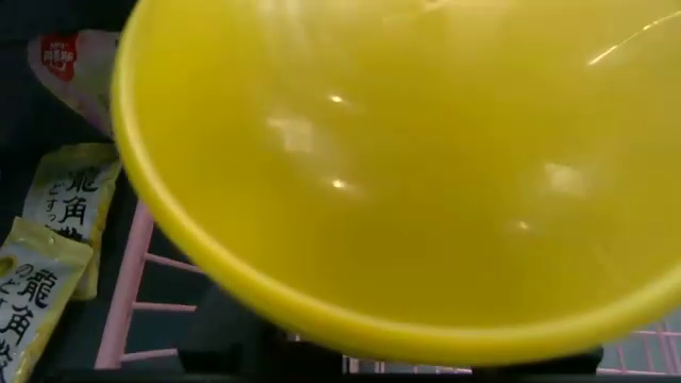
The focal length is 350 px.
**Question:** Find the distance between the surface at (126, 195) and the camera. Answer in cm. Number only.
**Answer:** 42.6

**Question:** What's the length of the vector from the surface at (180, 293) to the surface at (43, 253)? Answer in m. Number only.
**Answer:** 0.174

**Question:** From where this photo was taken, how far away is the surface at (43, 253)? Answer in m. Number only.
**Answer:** 0.399

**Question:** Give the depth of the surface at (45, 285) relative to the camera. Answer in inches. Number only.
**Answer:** 15.0

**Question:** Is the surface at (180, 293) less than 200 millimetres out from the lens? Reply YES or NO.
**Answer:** NO

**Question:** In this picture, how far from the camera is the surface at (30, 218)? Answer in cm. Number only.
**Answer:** 42.7

